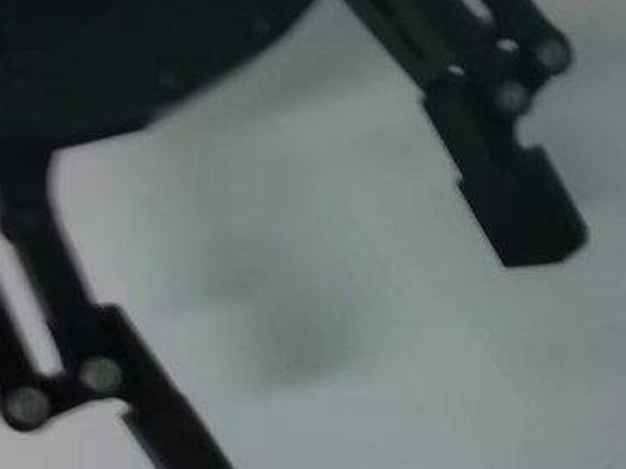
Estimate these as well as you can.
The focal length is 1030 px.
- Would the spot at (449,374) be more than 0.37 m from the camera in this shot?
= No.
